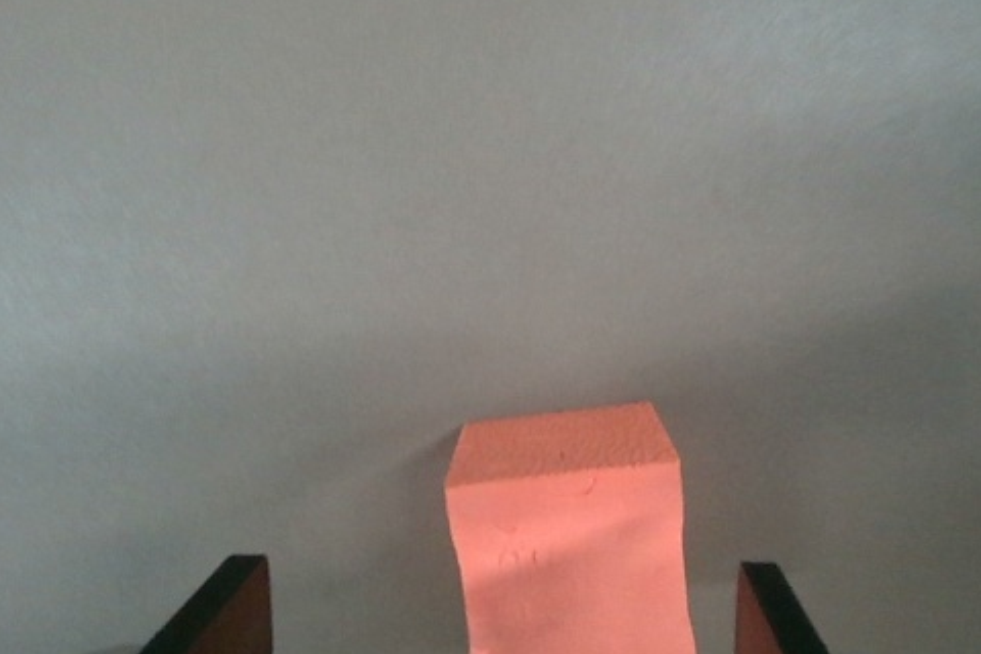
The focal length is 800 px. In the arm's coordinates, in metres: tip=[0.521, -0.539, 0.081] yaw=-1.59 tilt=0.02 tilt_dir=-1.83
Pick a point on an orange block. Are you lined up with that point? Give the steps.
Orange block: at (569, 554)
Where the gripper would land: (510, 549)
Gap right in the picture ~ 0.015 m
Gap up in the picture ~ -0.002 m
Picture right, in the arm's axes = (cos(yaw), sin(yaw)) = (cos(-1.59), sin(-1.59)) = (-0.019, -1.000)
Picture up, in the arm's axes = (-sin(yaw), cos(yaw)) = (1.000, -0.019)
Move = gap right * picture right + gap up * picture up = 0.015 * (-0.019, -1.000) + (-0.002) * (1.000, -0.019) = (-0.002, -0.015) m
Target = tip + move = (0.521, -0.539) + (-0.002, -0.015) = (0.519, -0.554) m
Length of the move = sqrt((-0.002)**2 + (-0.015)**2) = 0.015 m
Lined up (within 0.02 m)? 0.015 < 0.02, so yes
